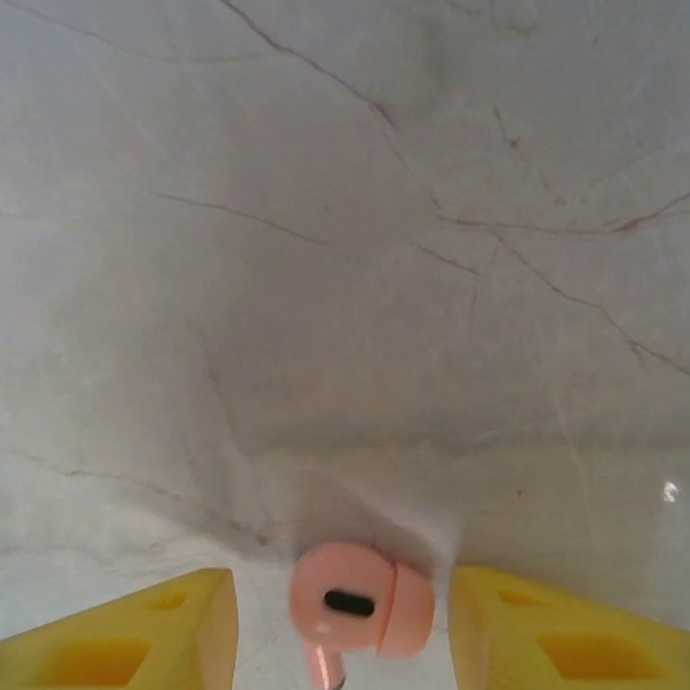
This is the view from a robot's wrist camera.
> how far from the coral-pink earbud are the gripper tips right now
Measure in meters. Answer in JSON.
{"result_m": 0.008}
